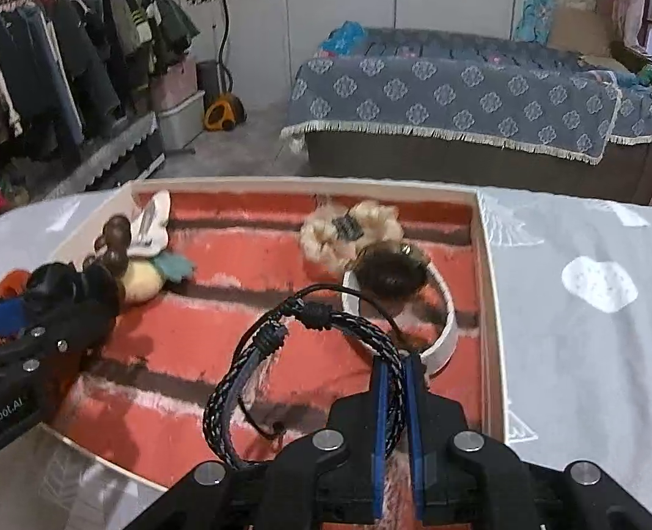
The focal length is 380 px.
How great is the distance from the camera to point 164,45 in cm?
191.5

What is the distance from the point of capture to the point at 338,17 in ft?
8.908

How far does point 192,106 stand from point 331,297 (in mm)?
2974

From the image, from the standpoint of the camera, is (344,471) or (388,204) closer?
(344,471)

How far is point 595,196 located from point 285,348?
1727mm

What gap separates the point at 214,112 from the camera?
2865 mm

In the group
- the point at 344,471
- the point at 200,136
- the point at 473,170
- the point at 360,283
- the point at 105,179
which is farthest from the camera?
the point at 200,136

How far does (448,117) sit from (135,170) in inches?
73.04

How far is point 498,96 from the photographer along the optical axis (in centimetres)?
118.5

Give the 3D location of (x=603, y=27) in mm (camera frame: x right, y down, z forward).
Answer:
(2357, -2206, 2193)

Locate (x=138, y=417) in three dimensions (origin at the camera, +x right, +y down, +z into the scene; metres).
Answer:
(-0.107, 0.081, 0.178)

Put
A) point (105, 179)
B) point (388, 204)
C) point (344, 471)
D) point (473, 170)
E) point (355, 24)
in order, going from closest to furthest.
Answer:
1. point (344, 471)
2. point (388, 204)
3. point (473, 170)
4. point (105, 179)
5. point (355, 24)

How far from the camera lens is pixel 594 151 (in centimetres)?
121.8

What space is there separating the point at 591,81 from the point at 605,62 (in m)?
1.781

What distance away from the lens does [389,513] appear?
131 mm

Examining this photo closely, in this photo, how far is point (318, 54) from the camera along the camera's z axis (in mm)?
2116

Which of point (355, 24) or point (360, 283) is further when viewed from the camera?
point (355, 24)

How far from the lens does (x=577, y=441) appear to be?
13.6cm

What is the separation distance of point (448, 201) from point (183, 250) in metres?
0.213

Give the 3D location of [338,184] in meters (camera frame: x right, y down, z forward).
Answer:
(0.009, -0.063, 0.291)

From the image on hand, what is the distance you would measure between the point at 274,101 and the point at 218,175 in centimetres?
142.2

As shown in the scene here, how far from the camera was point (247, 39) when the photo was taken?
2.893m

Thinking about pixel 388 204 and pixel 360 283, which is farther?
pixel 388 204
